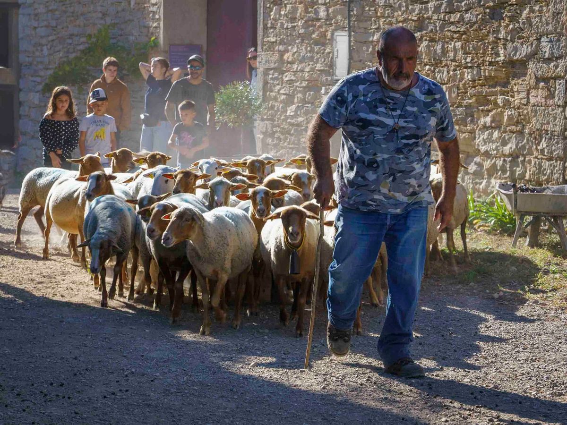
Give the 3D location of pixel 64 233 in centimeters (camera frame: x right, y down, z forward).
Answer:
(-291, 28, 1014)

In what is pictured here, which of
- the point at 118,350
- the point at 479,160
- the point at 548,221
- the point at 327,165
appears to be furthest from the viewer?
the point at 479,160

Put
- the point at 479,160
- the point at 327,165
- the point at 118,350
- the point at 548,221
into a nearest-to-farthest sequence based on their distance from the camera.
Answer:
the point at 327,165 < the point at 118,350 < the point at 548,221 < the point at 479,160

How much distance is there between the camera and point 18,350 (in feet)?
17.4

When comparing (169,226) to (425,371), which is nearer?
(425,371)

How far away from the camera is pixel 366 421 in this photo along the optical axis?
4051 millimetres

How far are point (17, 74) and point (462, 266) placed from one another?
1390 cm

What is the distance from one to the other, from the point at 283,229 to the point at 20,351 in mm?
2192

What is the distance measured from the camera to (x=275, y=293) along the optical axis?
7148mm

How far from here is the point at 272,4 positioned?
556 inches

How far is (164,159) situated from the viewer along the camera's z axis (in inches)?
374

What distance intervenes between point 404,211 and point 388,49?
3.11ft

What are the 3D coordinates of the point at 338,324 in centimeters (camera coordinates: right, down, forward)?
(34, 69, 473)

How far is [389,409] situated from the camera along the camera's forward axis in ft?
13.8

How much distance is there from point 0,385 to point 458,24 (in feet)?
28.0

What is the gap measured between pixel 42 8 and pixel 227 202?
12757 mm

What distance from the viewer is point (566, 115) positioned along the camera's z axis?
31.6ft

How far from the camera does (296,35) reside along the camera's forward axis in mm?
13711

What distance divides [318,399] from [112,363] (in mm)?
1490

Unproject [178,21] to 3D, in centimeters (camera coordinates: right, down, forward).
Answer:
(-225, -411, 1644)

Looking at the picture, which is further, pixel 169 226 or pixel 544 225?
pixel 544 225

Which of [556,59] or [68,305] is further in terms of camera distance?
[556,59]

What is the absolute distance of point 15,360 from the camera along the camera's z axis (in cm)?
505
